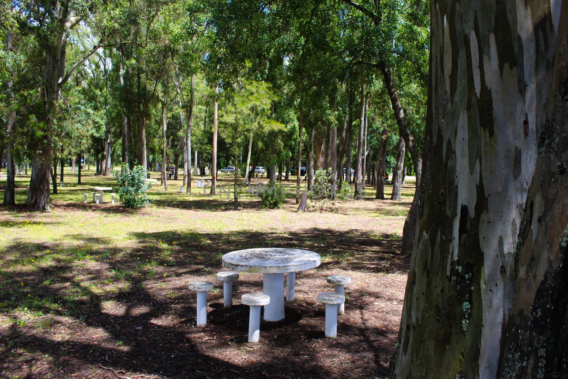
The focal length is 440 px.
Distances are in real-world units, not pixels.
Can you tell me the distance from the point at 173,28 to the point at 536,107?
1658 cm

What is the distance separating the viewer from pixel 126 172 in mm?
16359

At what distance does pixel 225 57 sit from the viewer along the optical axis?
33.9ft

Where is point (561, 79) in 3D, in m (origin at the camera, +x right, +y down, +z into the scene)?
(0.94, -0.37, 1.48)

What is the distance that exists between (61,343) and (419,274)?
3747mm

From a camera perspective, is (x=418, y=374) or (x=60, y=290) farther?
(x=60, y=290)

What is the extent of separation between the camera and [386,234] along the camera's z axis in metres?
11.8

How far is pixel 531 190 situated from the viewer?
1579mm

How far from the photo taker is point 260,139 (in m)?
25.6

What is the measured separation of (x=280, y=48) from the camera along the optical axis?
33.6 feet

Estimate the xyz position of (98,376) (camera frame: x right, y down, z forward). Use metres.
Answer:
(-1.55, 1.56, 3.64)

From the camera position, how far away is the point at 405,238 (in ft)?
28.5

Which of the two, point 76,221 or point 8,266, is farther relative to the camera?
point 76,221

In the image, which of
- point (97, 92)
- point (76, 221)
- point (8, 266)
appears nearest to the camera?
point (8, 266)

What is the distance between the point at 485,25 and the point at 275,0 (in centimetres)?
868

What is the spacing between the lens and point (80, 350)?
13.7 feet

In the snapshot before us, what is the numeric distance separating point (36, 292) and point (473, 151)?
6.13 meters

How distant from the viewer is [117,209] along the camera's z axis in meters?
16.3

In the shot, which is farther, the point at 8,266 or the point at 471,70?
the point at 8,266

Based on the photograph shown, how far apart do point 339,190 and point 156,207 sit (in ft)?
32.1

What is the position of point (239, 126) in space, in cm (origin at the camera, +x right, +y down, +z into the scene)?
(-208, -297, 2048)

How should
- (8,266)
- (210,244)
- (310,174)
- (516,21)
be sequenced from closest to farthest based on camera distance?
1. (516,21)
2. (8,266)
3. (210,244)
4. (310,174)

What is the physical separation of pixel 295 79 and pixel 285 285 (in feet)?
19.7
